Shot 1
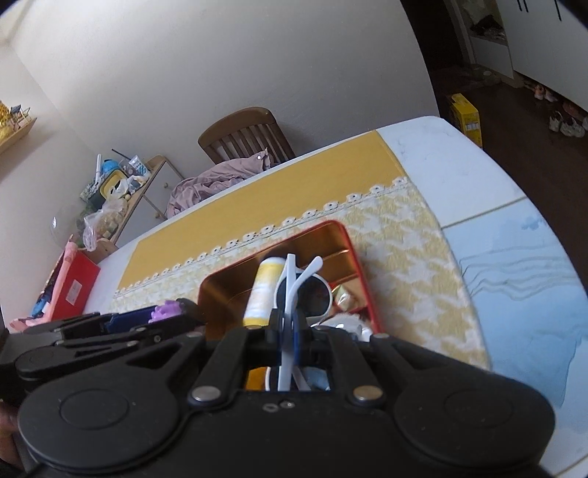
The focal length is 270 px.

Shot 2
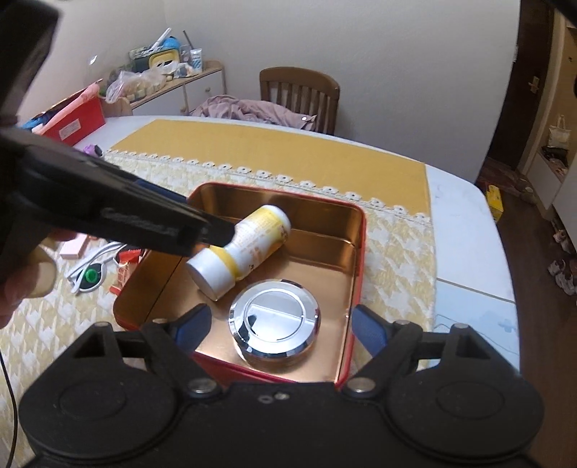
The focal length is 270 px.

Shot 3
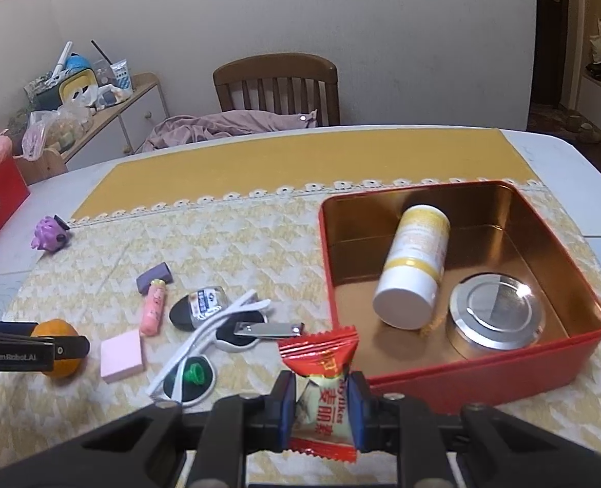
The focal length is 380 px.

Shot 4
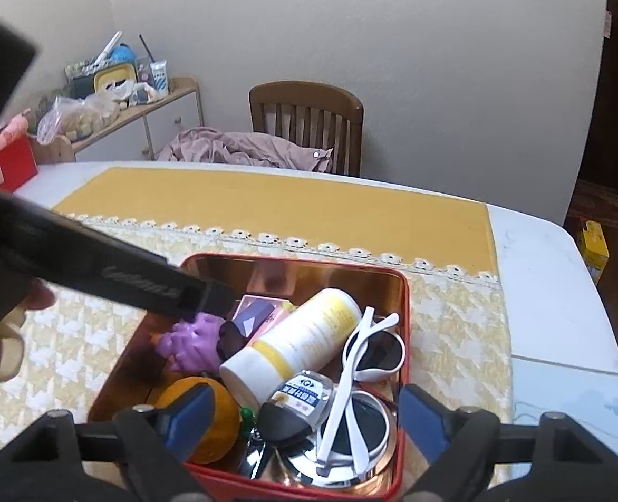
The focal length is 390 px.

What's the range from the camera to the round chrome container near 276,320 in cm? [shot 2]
20.8 cm

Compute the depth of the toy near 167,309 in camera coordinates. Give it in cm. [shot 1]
21.0 cm

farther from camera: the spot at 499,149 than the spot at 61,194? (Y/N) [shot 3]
N

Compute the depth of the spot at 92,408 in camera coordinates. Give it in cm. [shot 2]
3.9 cm

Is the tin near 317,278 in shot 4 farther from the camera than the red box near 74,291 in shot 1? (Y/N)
N

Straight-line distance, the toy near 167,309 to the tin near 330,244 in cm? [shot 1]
18.2 cm

